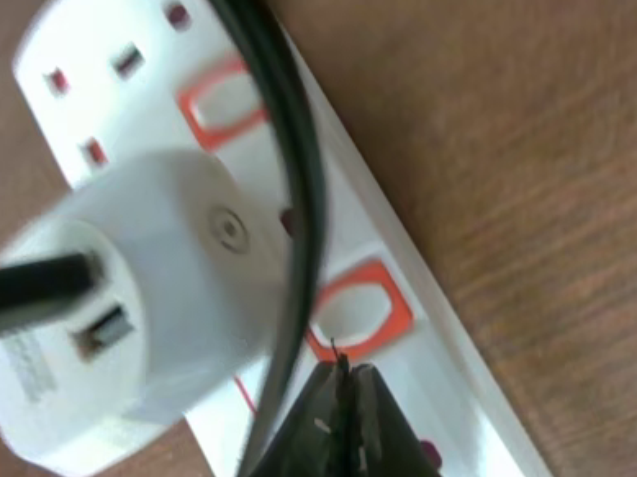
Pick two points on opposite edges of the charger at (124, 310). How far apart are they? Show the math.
True size: about 4.3 cm
Edges: (49, 210), (193, 401)
Size in pixels = sqrt((193 - 49)^2 + (401 - 210)^2) = 239 px
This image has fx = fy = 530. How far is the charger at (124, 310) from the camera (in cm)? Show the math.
Depth = focal length * true size / size in pixels = 530 * 4.3 / 239 = 9.5 cm
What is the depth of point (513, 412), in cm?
11.9
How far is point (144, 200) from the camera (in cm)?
9.0
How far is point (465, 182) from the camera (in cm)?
12.4
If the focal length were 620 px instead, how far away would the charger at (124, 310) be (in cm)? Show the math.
Depth = focal length * true size / size in pixels = 620 * 4.3 / 239 = 11.2 cm
